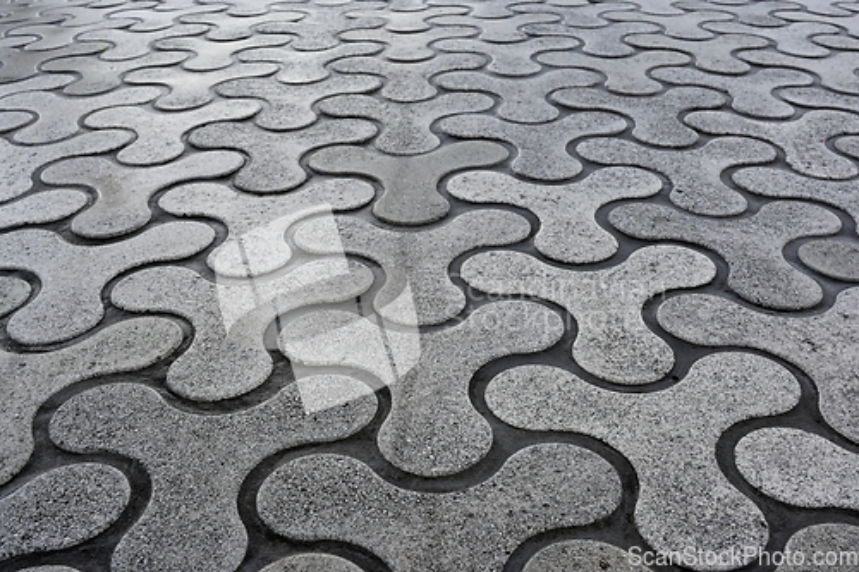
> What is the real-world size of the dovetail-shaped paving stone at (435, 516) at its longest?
Approx. 24 cm
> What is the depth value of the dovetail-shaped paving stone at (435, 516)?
Approx. 76 cm
